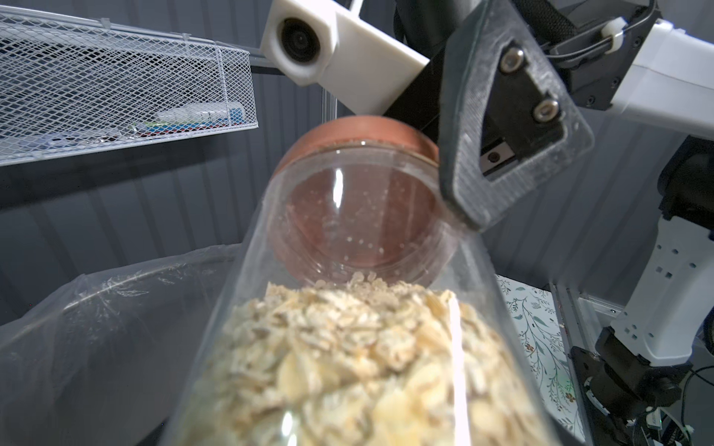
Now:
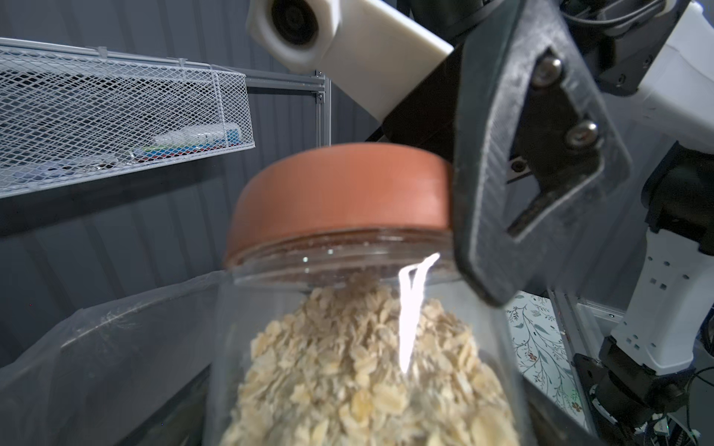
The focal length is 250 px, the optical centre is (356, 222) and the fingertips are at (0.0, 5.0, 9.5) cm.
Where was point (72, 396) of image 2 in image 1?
[75, 355]
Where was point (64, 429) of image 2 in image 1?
[67, 386]
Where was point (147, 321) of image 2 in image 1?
[147, 289]
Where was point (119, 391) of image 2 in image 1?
[121, 354]
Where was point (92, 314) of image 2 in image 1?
[93, 280]
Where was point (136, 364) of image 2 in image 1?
[137, 331]
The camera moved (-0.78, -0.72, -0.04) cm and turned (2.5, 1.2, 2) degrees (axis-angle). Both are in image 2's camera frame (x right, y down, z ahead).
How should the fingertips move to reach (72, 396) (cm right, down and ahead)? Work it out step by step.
Match in image 1: (75, 355)
Lens distortion: small, but non-square pixels can throw off triangulation
Depth by eye: about 17.4 cm
Right of the camera: about -19.8 cm
Down from the camera: about 11.4 cm
From the fingertips = (right, down, depth) - fingertips = (-19.8, 11.4, 17.4) - (0.0, 5.0, 9.5) = (-19.8, 6.4, 7.9) cm
Is that point where the fingertips would close? no
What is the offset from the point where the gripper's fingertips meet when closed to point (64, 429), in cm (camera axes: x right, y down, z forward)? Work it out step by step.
Match in image 1: (67, 386)
Lens distortion: small, but non-square pixels can throw off triangulation
Depth by eye: about 17.0 cm
Right of the camera: about -20.0 cm
Down from the camera: about 13.2 cm
From the fingertips = (right, down, depth) - fingertips = (-20.0, 13.2, 17.0) - (0.0, 5.0, 9.5) = (-20.0, 8.2, 7.5) cm
Is that point where the fingertips would close? no
